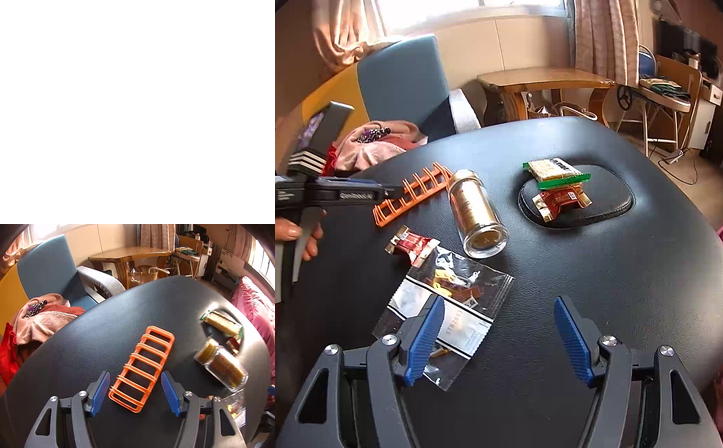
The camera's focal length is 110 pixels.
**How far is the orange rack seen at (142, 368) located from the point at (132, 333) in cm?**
7.1 cm

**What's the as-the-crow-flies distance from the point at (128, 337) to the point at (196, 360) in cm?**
12.7 cm

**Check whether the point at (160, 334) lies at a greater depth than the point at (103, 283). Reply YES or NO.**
NO

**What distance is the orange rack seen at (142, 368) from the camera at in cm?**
16.3 cm

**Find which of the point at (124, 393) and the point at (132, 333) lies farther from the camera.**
the point at (132, 333)

